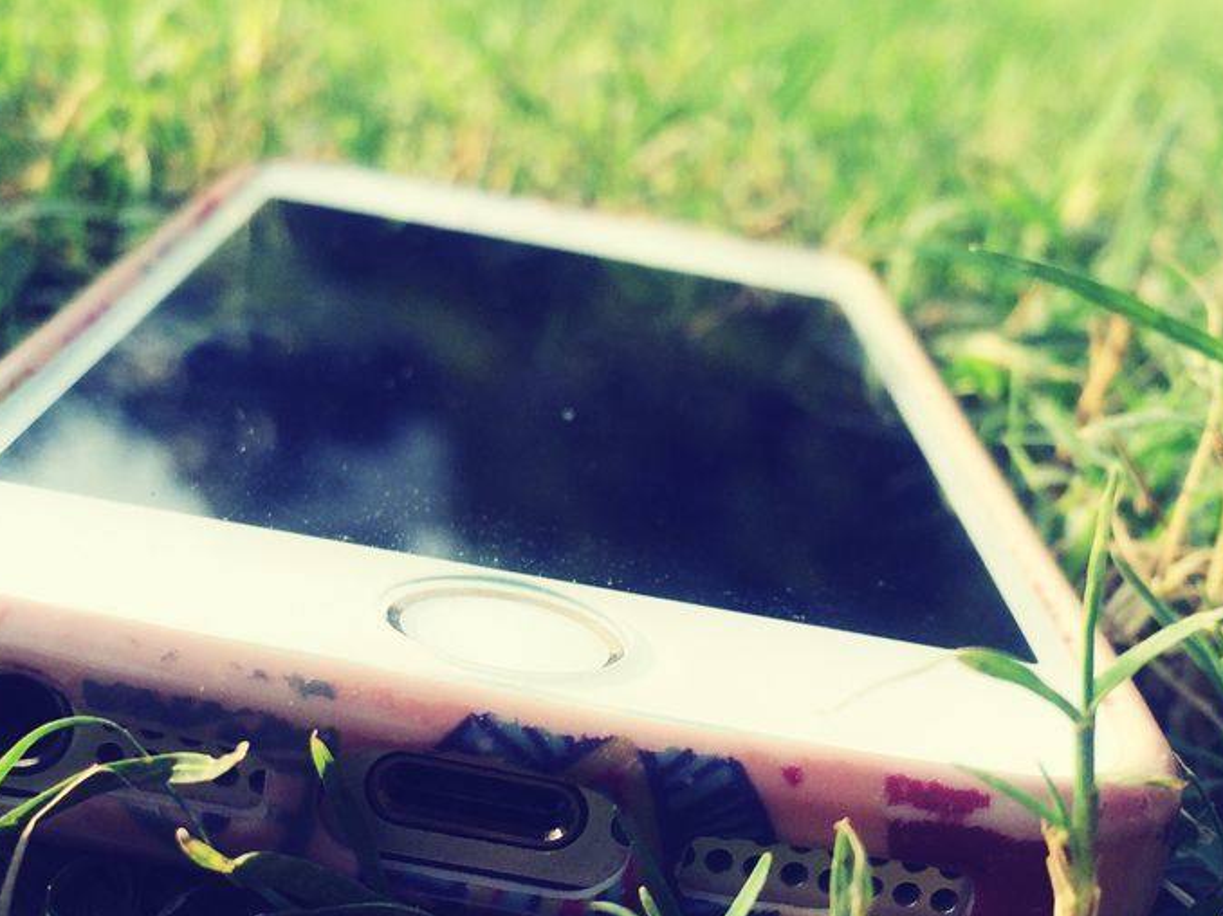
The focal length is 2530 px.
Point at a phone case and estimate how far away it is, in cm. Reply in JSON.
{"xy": [280, 704], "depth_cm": 10.7}
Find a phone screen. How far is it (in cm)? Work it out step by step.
Position in the image: (524, 422)
Edge pixels: (89, 366), (947, 505)
Size in the image = √((947 - 89)² + (505 - 366)²) = 869 px
True size ≈ 4.9 cm
Distance = focal length × true size / size in the image = 2530 × 4.9 / 869 = 14.3 cm
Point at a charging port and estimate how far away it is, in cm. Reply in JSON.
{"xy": [475, 801], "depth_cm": 11.0}
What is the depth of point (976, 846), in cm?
10.8
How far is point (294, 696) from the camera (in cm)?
10.7
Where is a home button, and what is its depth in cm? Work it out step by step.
Position in the image: (505, 628)
Edge pixels: (386, 604), (623, 650)
Size in the image = √((623 - 386)² + (650 - 604)²) = 241 px
True size ≈ 1.1 cm
Distance = focal length × true size / size in the image = 2530 × 1.1 / 241 = 11.5 cm
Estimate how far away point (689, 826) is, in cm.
10.9
